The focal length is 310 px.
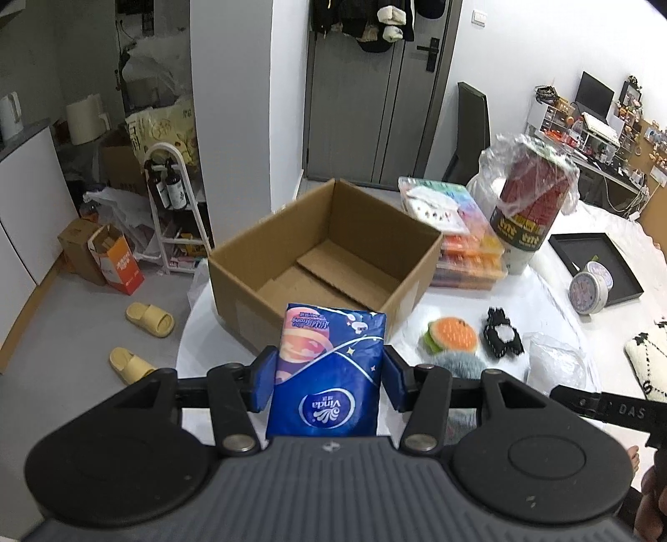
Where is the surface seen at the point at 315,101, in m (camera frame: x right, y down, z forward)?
(-0.084, -1.036, 1.611)

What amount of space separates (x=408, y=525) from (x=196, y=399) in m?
0.076

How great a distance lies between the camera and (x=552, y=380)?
19.5 cm

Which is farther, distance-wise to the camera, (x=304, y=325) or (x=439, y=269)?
(x=439, y=269)

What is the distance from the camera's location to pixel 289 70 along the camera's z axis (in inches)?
38.46

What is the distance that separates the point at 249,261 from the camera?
32.0cm

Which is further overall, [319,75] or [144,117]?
[319,75]

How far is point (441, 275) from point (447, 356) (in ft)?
0.509

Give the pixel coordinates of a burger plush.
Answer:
[452, 336]

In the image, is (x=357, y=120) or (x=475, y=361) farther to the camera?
(x=357, y=120)

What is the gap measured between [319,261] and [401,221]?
11.9 cm

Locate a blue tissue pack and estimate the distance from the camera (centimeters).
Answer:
(329,367), 12.8 centimeters

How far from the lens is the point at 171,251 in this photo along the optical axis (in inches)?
48.52

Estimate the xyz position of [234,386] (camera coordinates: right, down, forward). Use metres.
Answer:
(-0.028, 0.032, 0.085)

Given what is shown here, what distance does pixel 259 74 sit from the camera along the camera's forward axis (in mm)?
723

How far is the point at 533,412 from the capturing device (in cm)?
6.2

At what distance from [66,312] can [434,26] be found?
236.7 centimetres

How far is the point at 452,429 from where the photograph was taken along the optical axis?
8.85 inches

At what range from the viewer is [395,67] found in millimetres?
1406
